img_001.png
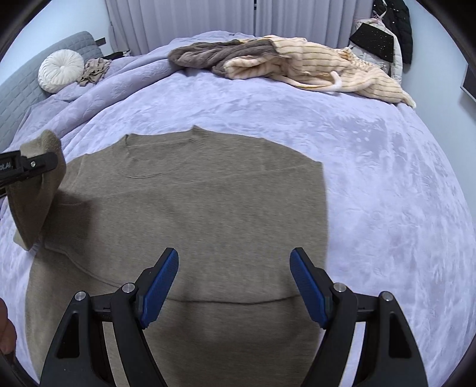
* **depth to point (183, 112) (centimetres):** 30.6
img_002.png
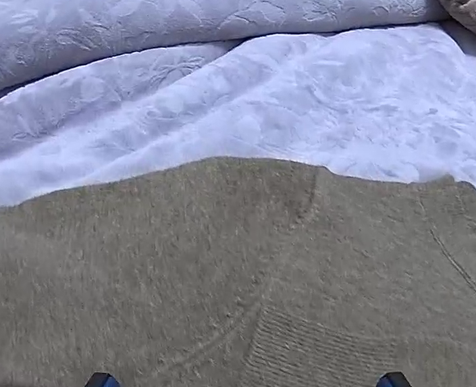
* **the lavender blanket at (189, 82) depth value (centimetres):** 36.3
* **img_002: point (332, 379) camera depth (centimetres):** 17.8
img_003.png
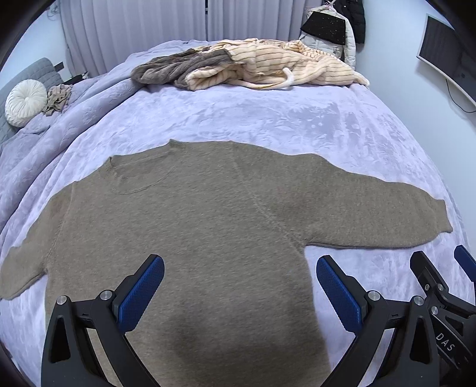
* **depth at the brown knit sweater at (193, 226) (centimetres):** 22.4
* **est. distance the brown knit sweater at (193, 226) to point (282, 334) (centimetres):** 16.5
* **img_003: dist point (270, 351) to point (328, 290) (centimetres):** 11.8
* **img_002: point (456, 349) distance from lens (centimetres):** 19.0
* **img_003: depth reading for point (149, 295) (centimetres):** 8.2
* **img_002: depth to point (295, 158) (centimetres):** 29.3
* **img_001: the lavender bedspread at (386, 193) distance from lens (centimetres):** 19.5
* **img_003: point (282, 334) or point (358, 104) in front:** point (282, 334)
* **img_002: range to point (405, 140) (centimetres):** 30.8
